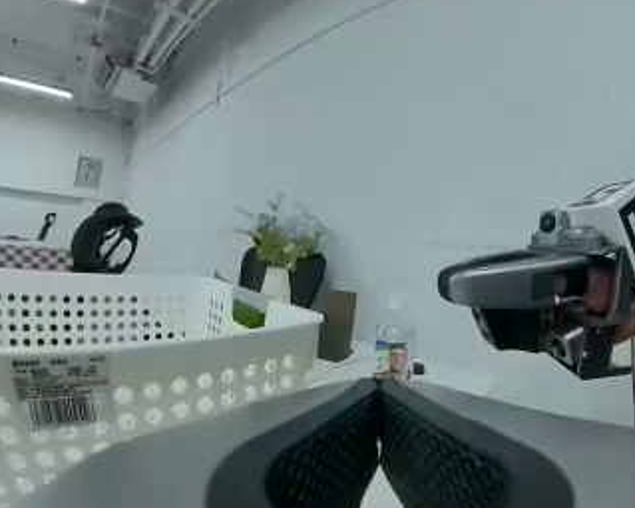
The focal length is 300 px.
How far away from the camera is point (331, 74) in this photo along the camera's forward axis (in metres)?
1.345

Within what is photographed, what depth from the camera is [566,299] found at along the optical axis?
17.1cm

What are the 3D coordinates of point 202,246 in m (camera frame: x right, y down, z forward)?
(-0.909, -0.056, 2.363)

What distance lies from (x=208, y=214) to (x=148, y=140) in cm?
283.1

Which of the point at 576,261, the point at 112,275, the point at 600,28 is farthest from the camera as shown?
the point at 600,28

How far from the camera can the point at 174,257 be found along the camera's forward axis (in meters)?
2.882

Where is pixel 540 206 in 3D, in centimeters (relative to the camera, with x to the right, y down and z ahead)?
(62.8, -13.2, 70.1)

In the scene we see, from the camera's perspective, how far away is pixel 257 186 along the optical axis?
1.772 m

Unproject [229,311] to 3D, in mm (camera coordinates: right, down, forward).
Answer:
(-110, 72, 378)

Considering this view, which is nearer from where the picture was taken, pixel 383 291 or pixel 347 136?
pixel 383 291

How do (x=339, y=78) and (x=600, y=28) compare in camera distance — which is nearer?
(x=600, y=28)

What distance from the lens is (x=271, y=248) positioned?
682mm

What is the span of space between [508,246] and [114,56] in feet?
14.950

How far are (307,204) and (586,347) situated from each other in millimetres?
1328

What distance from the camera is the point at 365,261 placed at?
3.855 ft

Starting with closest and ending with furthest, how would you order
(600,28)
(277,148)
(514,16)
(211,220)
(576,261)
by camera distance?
(576,261) < (600,28) < (514,16) < (277,148) < (211,220)

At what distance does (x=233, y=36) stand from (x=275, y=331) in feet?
9.482

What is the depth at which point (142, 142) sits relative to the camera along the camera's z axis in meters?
4.440

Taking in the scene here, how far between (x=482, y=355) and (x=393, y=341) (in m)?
0.583

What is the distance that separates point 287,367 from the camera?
22.9 cm

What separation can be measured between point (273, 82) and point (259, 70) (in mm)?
262

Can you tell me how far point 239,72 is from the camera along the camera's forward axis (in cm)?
207.9

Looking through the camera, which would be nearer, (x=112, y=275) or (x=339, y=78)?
(x=112, y=275)
